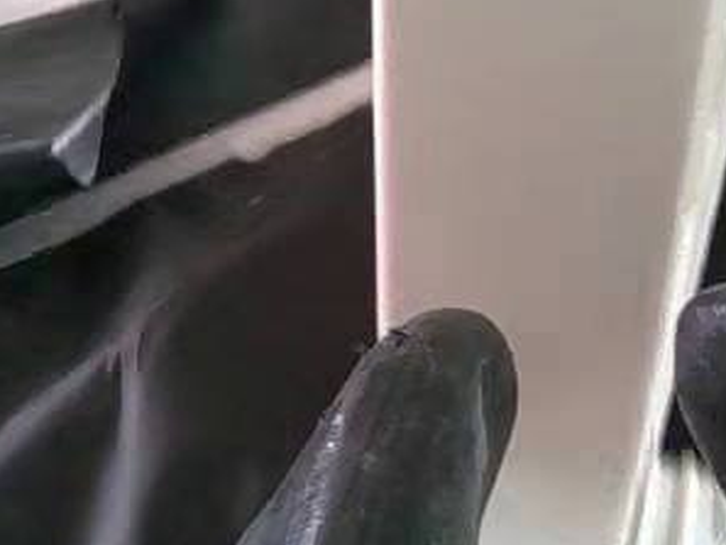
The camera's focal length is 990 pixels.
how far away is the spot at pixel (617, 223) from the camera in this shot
11.9 centimeters
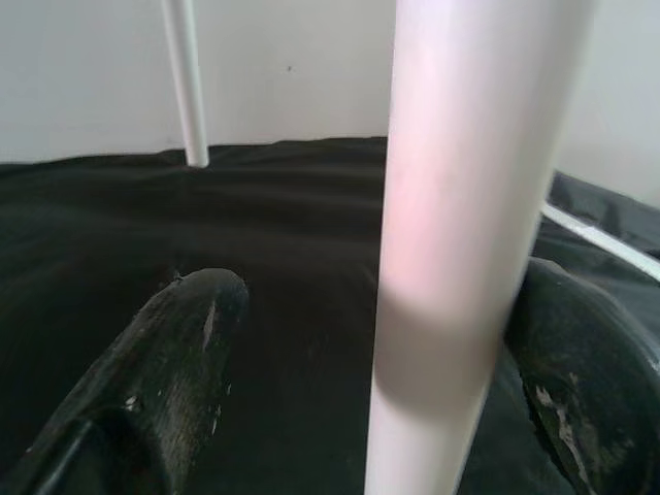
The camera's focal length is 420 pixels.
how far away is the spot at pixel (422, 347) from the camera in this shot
8.5 centimeters
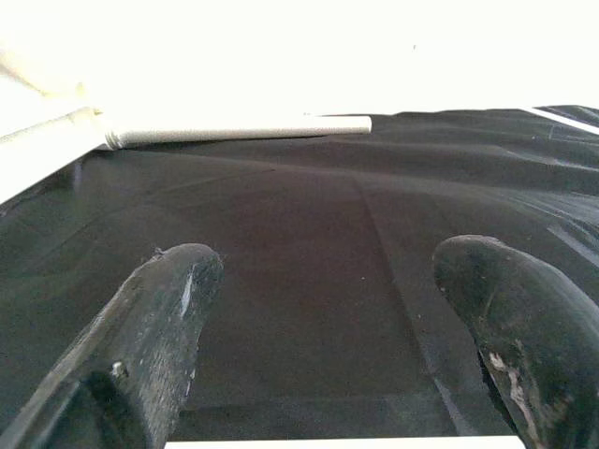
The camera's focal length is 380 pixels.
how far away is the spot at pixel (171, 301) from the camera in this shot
7.1 centimeters
